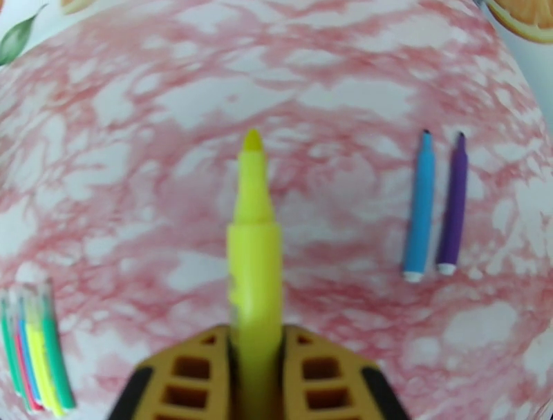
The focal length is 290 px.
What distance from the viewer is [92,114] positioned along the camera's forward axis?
270 millimetres

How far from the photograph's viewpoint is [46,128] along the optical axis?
280 millimetres

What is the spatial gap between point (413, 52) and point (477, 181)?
0.489 ft

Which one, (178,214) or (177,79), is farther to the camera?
(177,79)

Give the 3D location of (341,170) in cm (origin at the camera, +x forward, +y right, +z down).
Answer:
(21.2, 6.0, -2.2)

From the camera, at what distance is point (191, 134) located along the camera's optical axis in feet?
0.785

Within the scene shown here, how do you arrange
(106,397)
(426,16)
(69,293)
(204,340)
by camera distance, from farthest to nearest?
(426,16) → (69,293) → (106,397) → (204,340)

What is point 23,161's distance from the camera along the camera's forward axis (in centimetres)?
27.2

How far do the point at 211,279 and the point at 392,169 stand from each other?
0.159 meters

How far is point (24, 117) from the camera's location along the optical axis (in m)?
0.302

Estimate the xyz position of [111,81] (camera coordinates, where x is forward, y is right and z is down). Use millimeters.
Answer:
(282, -175, -138)

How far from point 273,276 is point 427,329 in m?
0.164

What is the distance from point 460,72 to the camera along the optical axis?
8.98 inches

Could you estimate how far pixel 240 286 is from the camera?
0.076 m

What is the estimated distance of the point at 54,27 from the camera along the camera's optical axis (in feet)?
1.239

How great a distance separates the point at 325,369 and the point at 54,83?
0.454m

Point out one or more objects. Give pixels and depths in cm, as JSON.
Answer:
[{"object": "blue pen", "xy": [420, 208], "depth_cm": 18.2}, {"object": "yellow pen", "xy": [254, 228], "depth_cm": 7.6}, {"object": "purple pen", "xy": [455, 204], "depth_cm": 17.8}]

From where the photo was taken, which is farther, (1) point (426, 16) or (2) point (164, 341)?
(1) point (426, 16)
